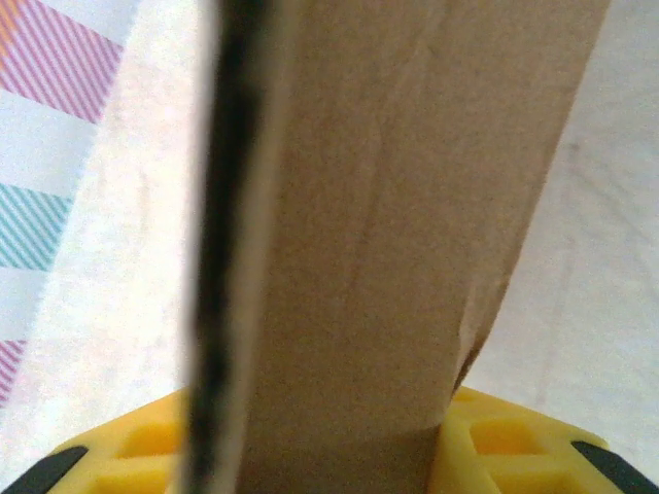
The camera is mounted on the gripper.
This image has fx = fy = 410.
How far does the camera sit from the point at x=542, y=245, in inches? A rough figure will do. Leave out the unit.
6

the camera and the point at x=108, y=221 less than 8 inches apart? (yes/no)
No.

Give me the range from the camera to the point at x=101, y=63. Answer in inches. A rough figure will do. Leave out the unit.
17

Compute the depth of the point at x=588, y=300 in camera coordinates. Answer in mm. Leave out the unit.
144

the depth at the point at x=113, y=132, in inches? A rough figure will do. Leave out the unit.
15

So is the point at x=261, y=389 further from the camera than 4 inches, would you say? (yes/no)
No.

